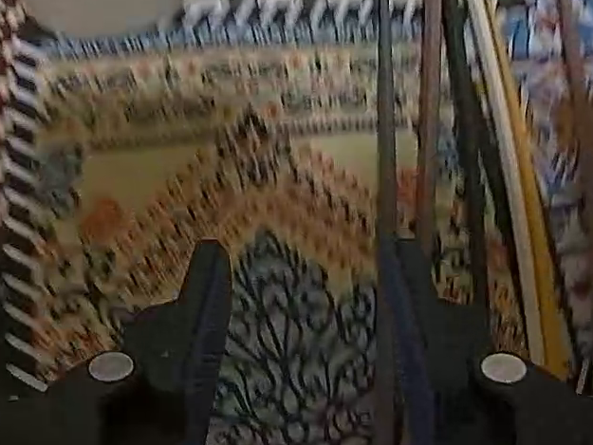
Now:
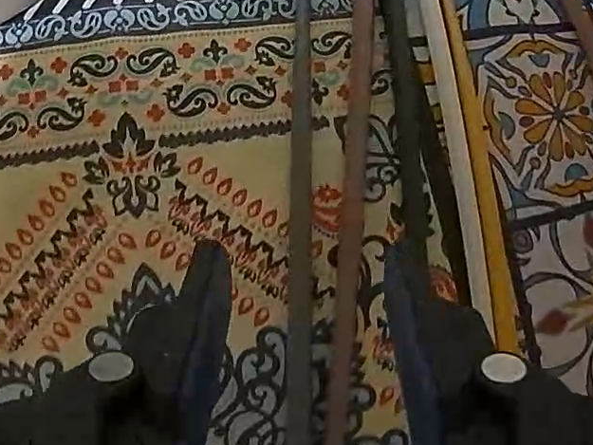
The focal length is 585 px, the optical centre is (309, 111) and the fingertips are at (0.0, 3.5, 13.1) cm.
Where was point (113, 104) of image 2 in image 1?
[238, 102]
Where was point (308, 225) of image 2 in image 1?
[393, 200]
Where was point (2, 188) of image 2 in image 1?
[143, 163]
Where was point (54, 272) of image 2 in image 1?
[189, 231]
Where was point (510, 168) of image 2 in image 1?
[547, 165]
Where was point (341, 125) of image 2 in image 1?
[417, 126]
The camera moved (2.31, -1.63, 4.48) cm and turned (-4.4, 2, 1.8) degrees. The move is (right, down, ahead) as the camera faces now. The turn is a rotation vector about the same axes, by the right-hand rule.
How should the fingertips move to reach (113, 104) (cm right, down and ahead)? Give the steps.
Match in image 1: (238, 102)
Lens distortion: too large to triangulate
Depth ≈ 15.9 cm
Right of the camera ≈ -5.6 cm
Down from the camera ≈ -0.2 cm
From the fingertips = (right, down, depth) - fingertips = (-5.6, -0.2, 15.9) - (0.0, 3.5, 13.1) = (-5.6, -3.7, 2.8) cm
Between the fingers? no
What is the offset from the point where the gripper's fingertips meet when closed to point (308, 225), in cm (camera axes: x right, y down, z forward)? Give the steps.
Match in image 1: (393, 200)
Lens distortion: small
With the camera's turn undone = (393, 200) rotated by (4.4, -2, -1.8) degrees = (374, 152)
Parallax in y = 152 - 225 = -73 px
Pixels from centre = 152 - 111 = 41 px
Depth = (focal length * move down - pixels from centre * move ahead) / parallax = (585 * (-1.63) - 41 * 4.48) / (-73) = (-953.55 - 183.68) / (-73) = -1137.23 / (-73) = 15.6 cm
Right of the camera = (x - centre x) * depth / focal length = (308 - 309) * 15.6 / 585 = 0.0 cm
Down from the camera = (y - centre y) * depth / focal length = (225 - 111) * 15.6 / 585 = 3.0 cm
From the fingertips = (right, down, depth) - fingertips = (0.0, 3.0, 15.6) - (0.0, 3.5, 13.1) = (0.0, -0.5, 2.5) cm
Between the fingers? no
